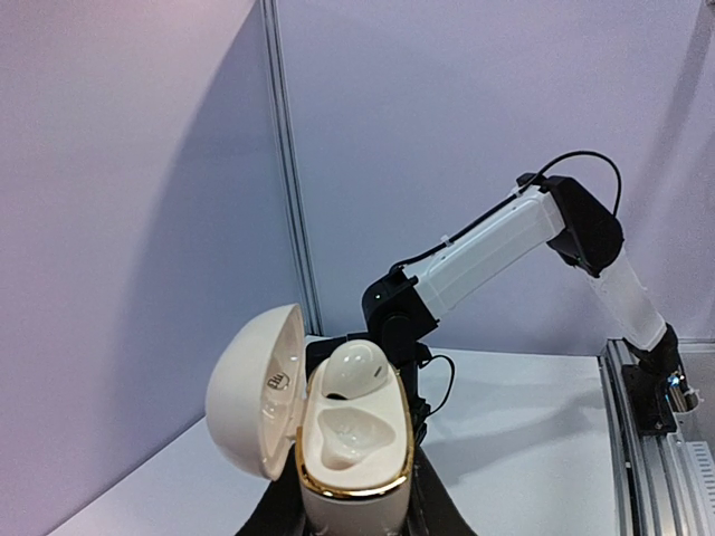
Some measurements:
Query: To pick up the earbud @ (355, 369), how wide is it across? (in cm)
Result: 1.4cm
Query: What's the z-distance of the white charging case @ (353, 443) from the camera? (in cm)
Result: 6.9cm
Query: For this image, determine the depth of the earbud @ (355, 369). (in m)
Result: 0.081m
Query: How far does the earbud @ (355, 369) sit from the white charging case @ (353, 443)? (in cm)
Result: 1.7cm
